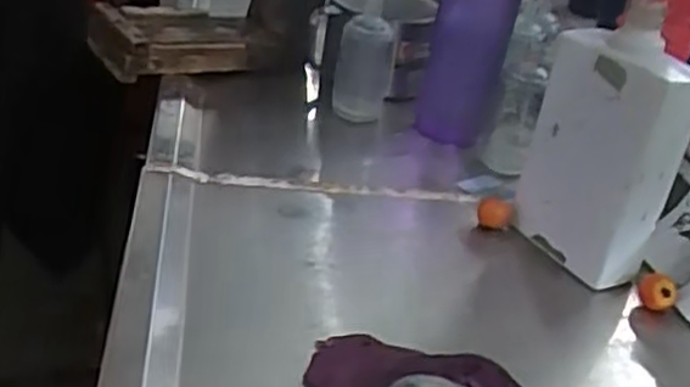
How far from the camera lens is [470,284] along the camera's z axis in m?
0.623

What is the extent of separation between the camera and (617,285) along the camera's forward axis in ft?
2.091

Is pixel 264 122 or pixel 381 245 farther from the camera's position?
pixel 264 122

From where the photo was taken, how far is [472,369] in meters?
0.488

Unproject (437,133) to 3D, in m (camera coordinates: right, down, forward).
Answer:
(0.096, -0.063, 0.857)

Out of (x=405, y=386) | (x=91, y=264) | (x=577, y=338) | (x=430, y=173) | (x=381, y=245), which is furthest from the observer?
(x=91, y=264)

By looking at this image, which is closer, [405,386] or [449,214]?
[405,386]

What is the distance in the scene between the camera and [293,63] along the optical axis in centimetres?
89.7

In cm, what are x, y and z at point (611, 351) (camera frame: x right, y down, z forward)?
(18.5, 10.9, 57.3)

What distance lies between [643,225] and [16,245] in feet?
3.989

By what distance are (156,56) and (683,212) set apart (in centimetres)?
50.9

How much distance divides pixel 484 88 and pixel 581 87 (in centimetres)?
20.1

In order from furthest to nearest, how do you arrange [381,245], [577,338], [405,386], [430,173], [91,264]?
1. [91,264]
2. [430,173]
3. [381,245]
4. [577,338]
5. [405,386]

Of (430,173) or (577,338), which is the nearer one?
(577,338)

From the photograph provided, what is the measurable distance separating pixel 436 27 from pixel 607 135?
0.971 feet

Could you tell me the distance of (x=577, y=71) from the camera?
2.023ft

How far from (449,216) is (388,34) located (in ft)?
0.674

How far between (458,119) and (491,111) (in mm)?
42

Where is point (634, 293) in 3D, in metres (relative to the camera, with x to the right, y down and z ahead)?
(0.224, 0.077, 0.638)

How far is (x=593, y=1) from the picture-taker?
3.857ft

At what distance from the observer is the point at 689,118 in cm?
58.1

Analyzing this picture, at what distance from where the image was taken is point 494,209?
0.687 meters

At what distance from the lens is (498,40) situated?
2.556ft
